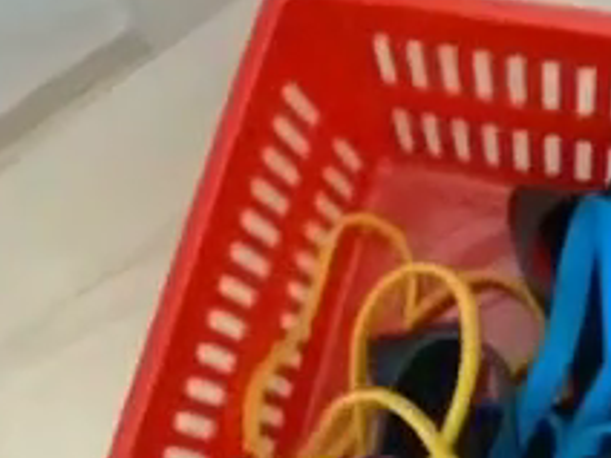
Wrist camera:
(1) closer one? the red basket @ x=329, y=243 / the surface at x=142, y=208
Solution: That would be the red basket @ x=329, y=243.
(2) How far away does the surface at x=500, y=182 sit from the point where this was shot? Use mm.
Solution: Close to 222 mm.
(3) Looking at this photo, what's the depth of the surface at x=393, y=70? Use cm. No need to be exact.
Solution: Close to 20 cm.
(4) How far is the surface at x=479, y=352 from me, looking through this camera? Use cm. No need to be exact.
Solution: It's 18 cm away.
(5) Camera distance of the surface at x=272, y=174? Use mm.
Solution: Looks like 196 mm.
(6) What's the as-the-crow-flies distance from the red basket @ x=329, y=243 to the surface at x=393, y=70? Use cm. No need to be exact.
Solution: That's roughly 4 cm.
